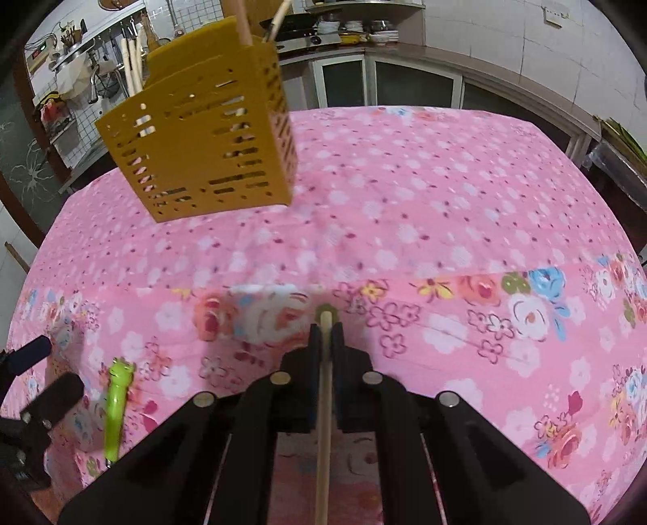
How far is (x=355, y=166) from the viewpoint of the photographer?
21.6 cm

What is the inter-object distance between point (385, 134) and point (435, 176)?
9.2cm

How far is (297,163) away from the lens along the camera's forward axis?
227 millimetres

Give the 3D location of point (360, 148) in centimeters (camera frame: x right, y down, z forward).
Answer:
(3.7, -12.0, 23.5)

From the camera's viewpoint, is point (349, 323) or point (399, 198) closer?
point (349, 323)

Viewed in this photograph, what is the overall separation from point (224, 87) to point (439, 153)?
8.36 inches

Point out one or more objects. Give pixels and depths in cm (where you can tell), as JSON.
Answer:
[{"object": "yellow slotted utensil holder", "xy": [201, 141], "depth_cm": 14.9}, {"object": "green frog handle", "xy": [118, 404]}, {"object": "pink floral tablecloth", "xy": [423, 201], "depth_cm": 18.1}, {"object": "thin wooden chopstick", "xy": [325, 383]}]

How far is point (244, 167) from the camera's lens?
0.17 metres

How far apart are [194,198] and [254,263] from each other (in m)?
0.09

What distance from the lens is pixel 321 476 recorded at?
87 millimetres

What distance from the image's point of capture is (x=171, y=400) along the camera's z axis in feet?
0.38

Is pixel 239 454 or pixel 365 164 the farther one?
pixel 365 164

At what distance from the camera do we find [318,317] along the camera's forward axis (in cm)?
13.9

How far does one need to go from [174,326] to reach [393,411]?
0.481ft

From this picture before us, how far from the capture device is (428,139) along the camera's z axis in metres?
0.24

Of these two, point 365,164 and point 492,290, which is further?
point 365,164

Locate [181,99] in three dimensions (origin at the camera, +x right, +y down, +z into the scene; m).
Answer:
(-0.096, -0.111, 0.118)

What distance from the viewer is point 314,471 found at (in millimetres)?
91
